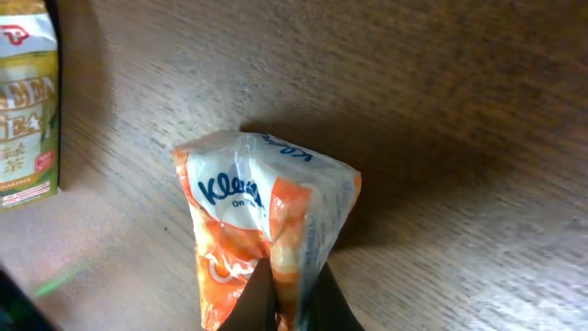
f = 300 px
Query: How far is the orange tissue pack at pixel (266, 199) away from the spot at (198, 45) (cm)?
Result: 6.4cm
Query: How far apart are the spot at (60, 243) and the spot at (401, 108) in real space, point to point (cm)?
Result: 29.8cm
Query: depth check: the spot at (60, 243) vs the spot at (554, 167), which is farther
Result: the spot at (60, 243)
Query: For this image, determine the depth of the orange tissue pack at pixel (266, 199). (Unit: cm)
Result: 7.7cm
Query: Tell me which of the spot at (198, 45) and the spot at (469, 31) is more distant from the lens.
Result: the spot at (198, 45)
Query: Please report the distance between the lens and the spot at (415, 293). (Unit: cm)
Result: 9.3cm
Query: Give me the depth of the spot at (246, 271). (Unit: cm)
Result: 9.4cm
